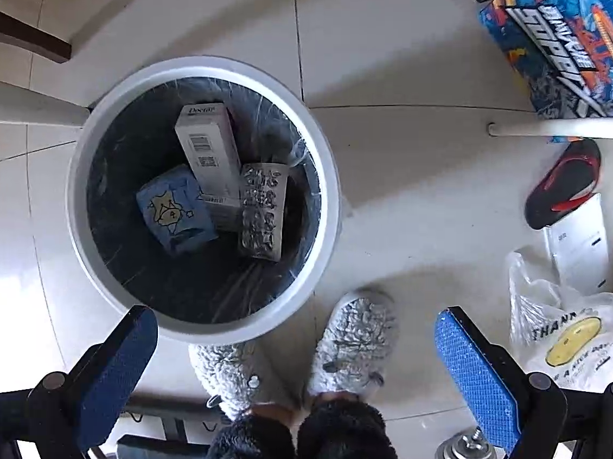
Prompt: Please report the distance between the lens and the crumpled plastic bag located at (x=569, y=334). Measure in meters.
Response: 0.412 m

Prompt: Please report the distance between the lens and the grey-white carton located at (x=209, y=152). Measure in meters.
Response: 0.331 m

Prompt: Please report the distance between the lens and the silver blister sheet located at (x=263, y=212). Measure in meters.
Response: 0.379 m

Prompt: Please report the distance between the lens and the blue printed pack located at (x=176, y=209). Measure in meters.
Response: 0.361 m

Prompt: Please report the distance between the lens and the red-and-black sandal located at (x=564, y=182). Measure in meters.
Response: 0.466 m

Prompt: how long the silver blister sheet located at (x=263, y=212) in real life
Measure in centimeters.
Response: 11.1 cm

